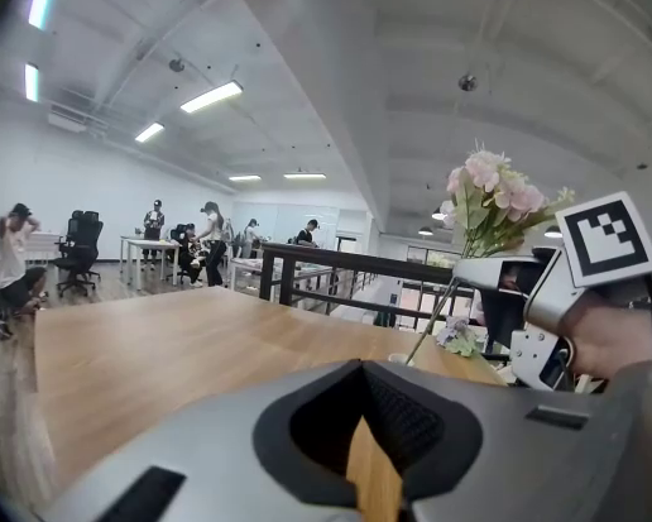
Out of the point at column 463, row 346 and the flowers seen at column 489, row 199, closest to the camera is the flowers seen at column 489, row 199.
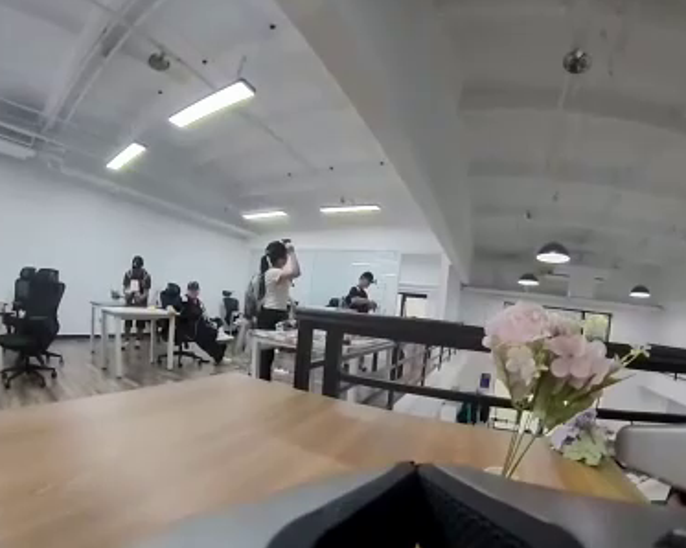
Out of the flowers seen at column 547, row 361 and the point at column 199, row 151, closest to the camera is the flowers seen at column 547, row 361.
